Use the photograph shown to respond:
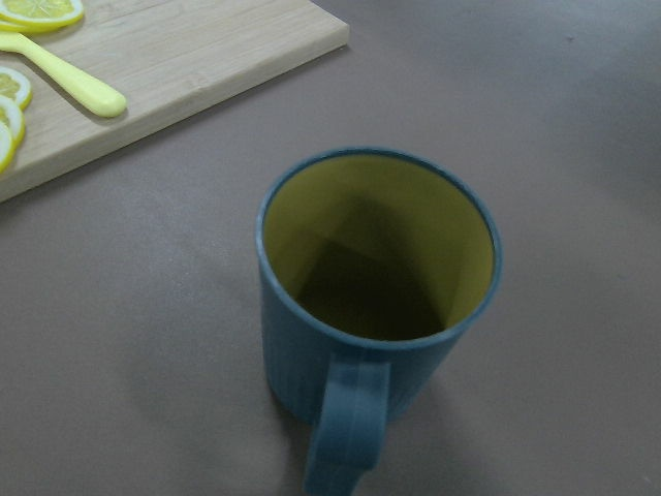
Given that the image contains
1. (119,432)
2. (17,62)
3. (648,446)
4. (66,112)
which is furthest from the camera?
(17,62)

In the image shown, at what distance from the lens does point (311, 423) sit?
0.21m

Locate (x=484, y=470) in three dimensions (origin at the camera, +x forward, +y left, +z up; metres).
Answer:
(0.209, -0.067, -0.096)

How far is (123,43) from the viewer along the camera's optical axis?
340 millimetres

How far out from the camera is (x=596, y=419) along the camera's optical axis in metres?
0.23

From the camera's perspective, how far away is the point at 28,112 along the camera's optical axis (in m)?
0.29

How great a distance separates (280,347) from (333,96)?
0.24 metres

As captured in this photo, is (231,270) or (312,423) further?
(231,270)

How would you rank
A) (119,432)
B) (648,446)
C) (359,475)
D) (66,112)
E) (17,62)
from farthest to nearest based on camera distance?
1. (17,62)
2. (66,112)
3. (648,446)
4. (119,432)
5. (359,475)

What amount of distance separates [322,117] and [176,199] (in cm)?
12.3

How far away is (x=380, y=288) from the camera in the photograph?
0.24 meters

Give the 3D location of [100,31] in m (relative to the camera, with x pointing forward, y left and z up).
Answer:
(0.345, 0.166, 0.158)

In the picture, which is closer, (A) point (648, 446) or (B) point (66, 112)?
(A) point (648, 446)

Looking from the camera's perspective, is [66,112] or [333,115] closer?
[66,112]

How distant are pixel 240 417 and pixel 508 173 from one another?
0.24 m

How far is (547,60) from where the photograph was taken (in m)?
0.42

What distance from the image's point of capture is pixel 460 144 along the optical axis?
340mm

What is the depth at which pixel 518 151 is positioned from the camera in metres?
0.34

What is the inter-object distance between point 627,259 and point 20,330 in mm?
334

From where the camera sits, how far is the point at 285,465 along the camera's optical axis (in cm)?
20.1

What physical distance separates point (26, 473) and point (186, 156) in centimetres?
18.9

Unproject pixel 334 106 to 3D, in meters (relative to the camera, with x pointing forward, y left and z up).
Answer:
(0.350, -0.002, 0.105)

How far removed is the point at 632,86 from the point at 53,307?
468 mm
